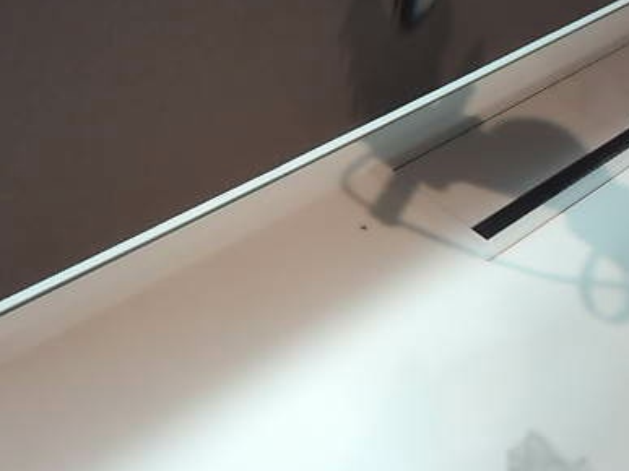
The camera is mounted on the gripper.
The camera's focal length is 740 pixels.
### The surface at (103, 69) vs the surface at (265, 119), which is nearer the lens?
a) the surface at (265, 119) b) the surface at (103, 69)
b

### For this image, determine the depth of the surface at (590, 210).
a) 35.0cm b) 122.6cm c) 53.1cm d) 80.7cm
c

### Estimate the camera's range to the surface at (169, 426).
a) 67.2cm b) 39.6cm c) 114.3cm d) 194.2cm
b

